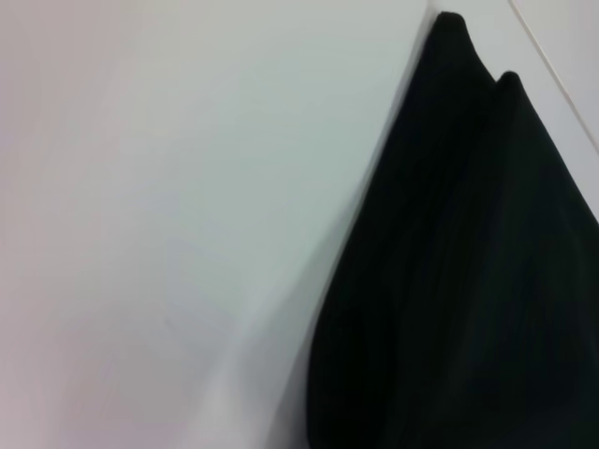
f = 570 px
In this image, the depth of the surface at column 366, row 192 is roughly 9.2in.
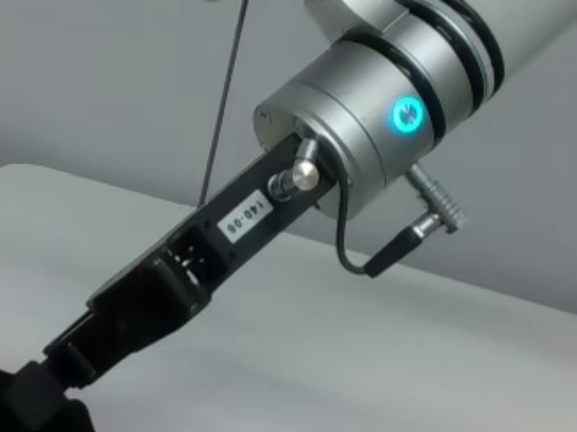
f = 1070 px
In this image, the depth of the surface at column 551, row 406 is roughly 24.2in.
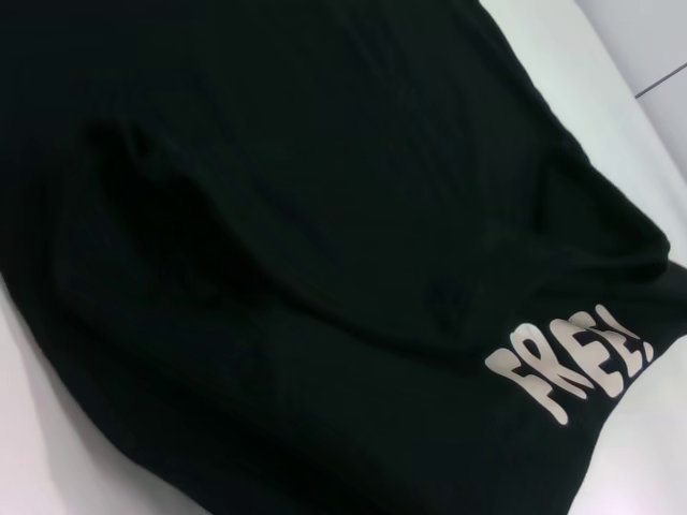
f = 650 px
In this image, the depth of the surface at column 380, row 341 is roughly 11.9in.
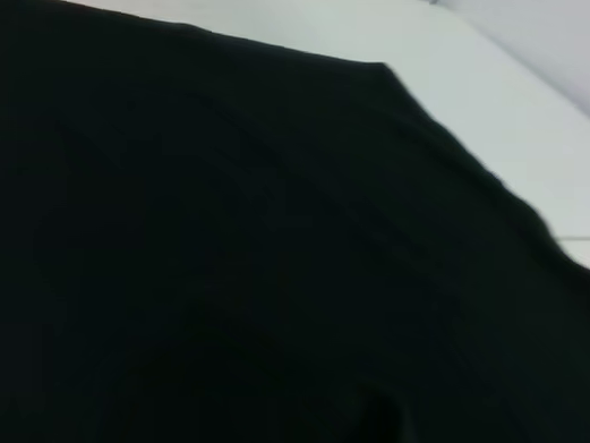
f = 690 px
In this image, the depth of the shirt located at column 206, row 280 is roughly 14.4in.
